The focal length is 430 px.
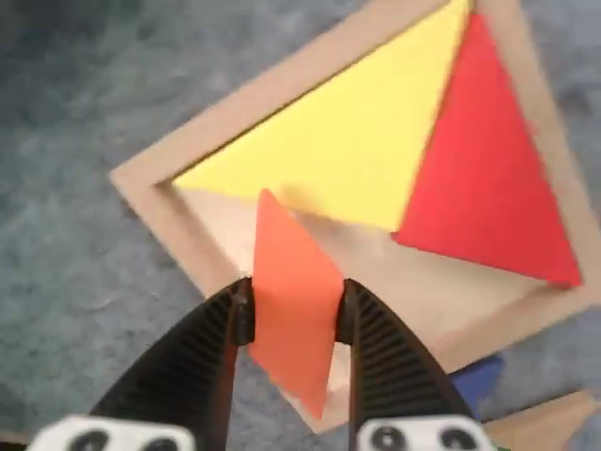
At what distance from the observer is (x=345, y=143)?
4.85 inches

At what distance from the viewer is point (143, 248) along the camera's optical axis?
0.466 ft

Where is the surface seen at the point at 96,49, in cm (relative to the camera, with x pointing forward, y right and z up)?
(11.9, -5.5, 4.8)

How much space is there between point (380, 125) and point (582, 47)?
0.230ft

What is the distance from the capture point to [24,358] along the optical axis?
0.153m

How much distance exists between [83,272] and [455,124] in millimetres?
127

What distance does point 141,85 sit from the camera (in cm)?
12.3

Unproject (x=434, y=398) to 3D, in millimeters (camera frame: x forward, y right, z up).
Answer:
(83, 27, -35)

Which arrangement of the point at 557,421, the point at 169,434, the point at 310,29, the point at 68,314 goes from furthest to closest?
1. the point at 557,421
2. the point at 68,314
3. the point at 310,29
4. the point at 169,434

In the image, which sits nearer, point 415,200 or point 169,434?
point 169,434

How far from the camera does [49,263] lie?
14.1 centimetres

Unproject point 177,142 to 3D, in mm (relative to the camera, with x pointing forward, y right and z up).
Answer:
(120, -33, 22)

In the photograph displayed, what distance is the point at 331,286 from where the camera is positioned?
0.404 ft

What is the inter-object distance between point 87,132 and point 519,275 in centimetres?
15.2

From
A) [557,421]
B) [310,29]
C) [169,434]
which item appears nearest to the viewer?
[169,434]

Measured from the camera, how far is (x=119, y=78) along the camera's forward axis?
12.2 cm

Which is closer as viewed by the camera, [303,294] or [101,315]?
[303,294]

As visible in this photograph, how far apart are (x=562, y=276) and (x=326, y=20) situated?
112 mm

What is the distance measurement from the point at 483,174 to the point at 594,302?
0.068 metres

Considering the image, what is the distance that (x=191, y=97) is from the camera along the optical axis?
0.412 feet

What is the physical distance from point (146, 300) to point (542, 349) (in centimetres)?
15.6

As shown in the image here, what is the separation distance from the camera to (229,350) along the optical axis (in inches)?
3.95
